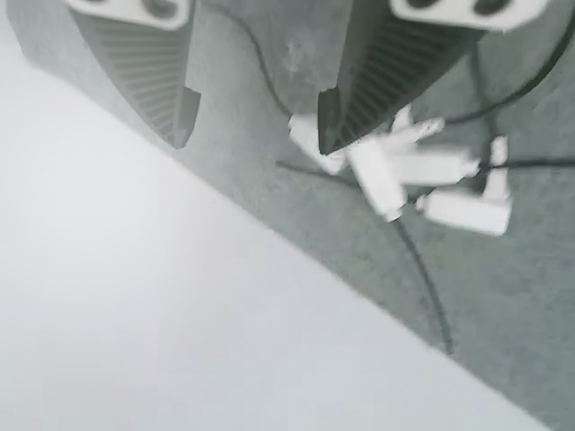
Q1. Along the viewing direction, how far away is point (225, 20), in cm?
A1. 34.9 cm

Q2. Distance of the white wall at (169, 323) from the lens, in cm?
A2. 30.5 cm

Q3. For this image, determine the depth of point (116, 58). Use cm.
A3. 8.6 cm

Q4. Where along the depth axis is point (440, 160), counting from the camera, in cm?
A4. 26.6 cm

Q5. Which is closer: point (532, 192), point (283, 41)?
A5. Point (532, 192)

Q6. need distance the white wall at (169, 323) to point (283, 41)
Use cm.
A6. 23.7 cm

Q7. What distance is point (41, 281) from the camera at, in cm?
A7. 30.1 cm

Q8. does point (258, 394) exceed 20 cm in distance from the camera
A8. Yes

